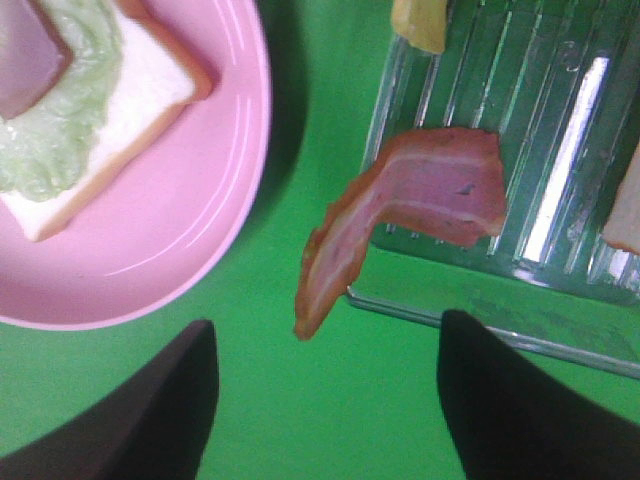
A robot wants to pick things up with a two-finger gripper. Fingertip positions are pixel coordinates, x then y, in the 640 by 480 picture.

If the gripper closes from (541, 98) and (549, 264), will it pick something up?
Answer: No

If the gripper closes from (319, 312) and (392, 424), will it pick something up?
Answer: No

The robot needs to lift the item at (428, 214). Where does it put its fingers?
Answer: [[283, 243], [564, 201]]

